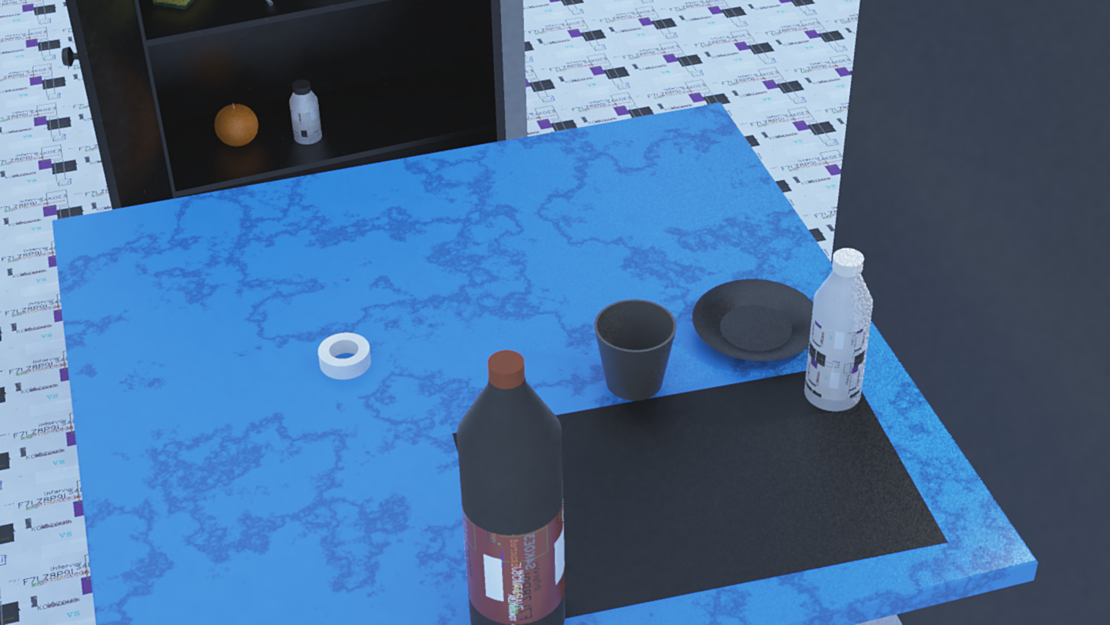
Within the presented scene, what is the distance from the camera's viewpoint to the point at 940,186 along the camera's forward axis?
209.0cm

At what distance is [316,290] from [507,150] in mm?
353

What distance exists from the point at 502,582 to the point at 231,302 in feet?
2.002

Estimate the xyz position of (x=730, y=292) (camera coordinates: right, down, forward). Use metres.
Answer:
(0.198, -0.023, 1.908)

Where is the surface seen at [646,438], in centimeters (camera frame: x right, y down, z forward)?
(9.4, 12.9, 174.5)

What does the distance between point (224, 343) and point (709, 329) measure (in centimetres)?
53.4

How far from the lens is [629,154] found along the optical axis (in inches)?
84.51

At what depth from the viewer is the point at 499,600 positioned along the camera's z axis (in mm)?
1488

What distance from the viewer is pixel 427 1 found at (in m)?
3.050

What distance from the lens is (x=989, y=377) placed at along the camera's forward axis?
2.060 m

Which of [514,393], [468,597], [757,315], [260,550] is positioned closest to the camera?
[514,393]

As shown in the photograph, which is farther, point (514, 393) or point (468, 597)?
point (468, 597)

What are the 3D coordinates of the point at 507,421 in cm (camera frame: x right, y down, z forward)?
(-3.9, 8.8, 137.5)

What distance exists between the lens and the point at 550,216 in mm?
2046

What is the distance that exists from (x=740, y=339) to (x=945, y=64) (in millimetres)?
445

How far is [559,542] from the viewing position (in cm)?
147.7

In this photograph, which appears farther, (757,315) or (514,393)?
(757,315)

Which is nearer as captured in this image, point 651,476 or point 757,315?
point 651,476

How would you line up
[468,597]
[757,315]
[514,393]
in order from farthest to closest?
[757,315], [468,597], [514,393]

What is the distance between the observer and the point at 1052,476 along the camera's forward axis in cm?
195.4

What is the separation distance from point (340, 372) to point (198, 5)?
3.746 feet

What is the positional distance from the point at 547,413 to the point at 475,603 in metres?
0.219

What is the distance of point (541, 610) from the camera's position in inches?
59.23
